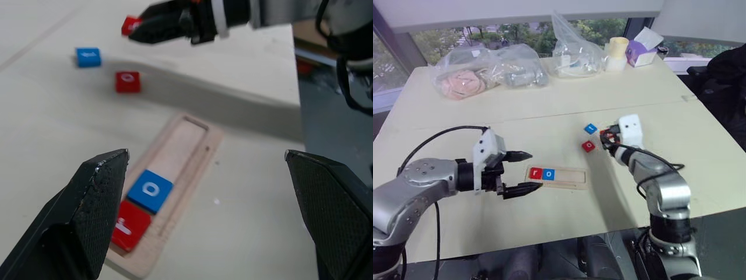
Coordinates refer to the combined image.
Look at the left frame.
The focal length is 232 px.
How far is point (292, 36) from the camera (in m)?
0.455
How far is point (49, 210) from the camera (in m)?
0.061
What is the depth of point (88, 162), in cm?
7.7
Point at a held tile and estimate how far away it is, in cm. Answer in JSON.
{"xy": [131, 25], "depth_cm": 27.8}
